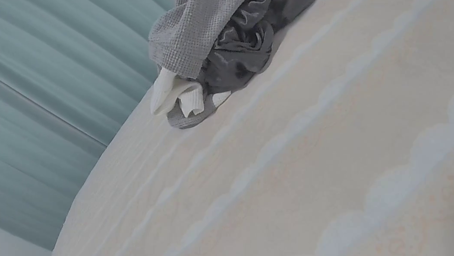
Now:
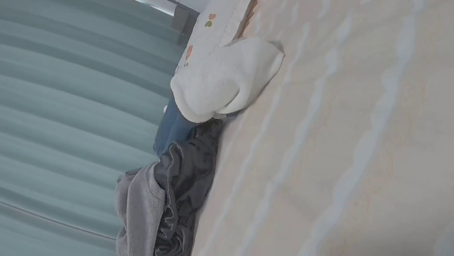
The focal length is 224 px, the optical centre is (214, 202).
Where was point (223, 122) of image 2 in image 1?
out of view
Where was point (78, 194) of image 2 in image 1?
[71, 79]
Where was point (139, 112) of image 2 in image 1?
[168, 7]
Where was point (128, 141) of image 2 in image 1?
[146, 34]
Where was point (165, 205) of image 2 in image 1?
out of view
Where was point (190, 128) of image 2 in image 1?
out of view
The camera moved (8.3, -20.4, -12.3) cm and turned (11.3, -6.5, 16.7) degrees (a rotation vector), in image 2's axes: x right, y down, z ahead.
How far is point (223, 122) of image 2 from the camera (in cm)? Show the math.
Match in image 1: out of view, so can't triangulate
Estimated depth ≈ 40.7 cm
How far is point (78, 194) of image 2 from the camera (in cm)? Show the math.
Match in image 1: (71, 79)
Lens distortion: too large to triangulate
Estimated depth ≈ 155.5 cm
